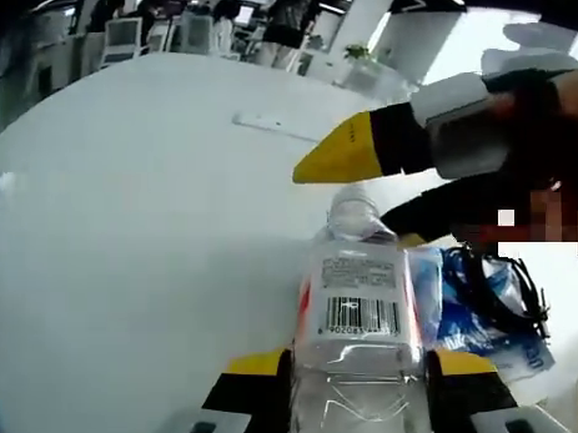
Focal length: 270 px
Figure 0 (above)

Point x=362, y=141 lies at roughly 9.3 centimeters from the camera.
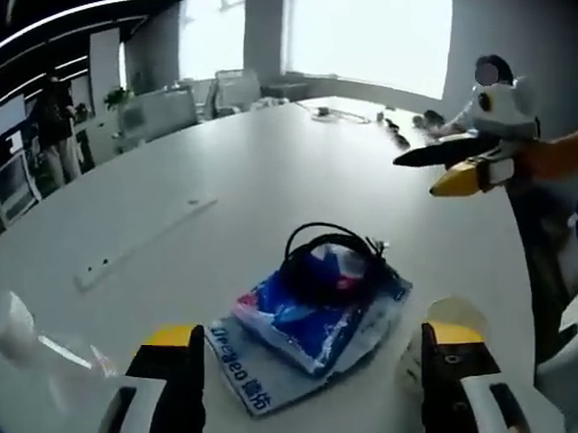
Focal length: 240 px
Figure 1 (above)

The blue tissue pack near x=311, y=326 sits 21.0 centimeters from the camera.
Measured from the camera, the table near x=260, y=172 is 53.5 centimeters away.
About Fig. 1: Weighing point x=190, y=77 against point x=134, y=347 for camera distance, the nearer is point x=134, y=347.
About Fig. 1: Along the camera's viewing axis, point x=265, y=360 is 19.1 centimeters out.
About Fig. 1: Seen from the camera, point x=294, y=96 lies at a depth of 213.3 centimeters.
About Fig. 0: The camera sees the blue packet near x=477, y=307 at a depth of 14.8 centimeters.
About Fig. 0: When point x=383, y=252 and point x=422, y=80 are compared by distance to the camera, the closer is point x=383, y=252.
